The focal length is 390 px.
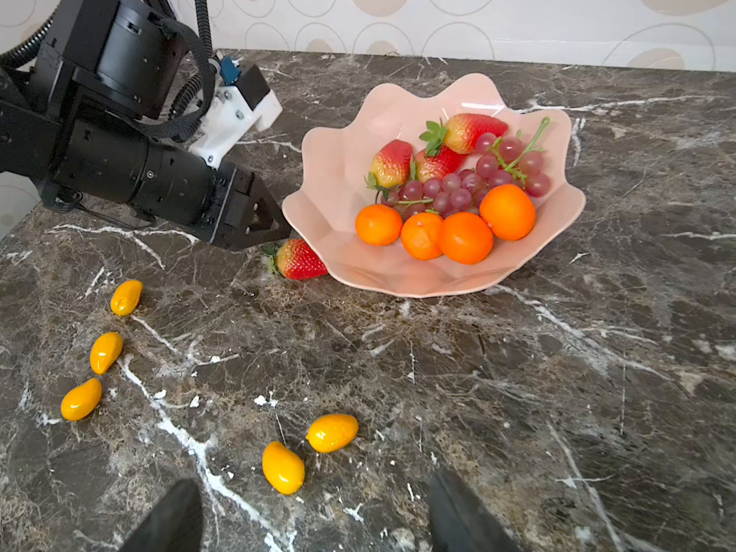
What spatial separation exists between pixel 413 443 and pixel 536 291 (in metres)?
0.159

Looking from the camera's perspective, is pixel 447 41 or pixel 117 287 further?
pixel 447 41

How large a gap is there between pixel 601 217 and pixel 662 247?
4.9cm

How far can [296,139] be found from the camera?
509 mm

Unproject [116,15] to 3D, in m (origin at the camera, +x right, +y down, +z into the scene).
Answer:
(-0.147, -0.143, 0.207)

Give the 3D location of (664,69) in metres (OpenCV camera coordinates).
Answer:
(0.319, -0.212, 0.470)

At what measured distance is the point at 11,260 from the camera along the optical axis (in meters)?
0.472

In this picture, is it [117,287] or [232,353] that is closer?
[232,353]

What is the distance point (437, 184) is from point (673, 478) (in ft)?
0.845

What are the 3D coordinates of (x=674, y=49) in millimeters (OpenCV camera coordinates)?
(329, -232, 468)

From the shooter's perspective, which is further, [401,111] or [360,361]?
[401,111]

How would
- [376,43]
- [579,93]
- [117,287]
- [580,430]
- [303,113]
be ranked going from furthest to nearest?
1. [376,43]
2. [303,113]
3. [579,93]
4. [117,287]
5. [580,430]

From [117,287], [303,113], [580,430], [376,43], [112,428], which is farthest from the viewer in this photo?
[376,43]

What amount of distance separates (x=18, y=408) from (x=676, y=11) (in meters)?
0.780

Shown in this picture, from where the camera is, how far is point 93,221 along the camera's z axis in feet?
1.596

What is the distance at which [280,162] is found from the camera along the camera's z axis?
48.8 centimetres

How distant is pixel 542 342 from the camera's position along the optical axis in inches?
12.75

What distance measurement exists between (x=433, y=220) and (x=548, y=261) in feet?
0.341

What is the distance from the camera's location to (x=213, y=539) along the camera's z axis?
27.5 cm

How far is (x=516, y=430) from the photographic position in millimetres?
292

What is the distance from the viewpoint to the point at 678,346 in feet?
1.019

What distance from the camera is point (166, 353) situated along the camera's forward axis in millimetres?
362

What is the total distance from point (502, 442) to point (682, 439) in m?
0.109
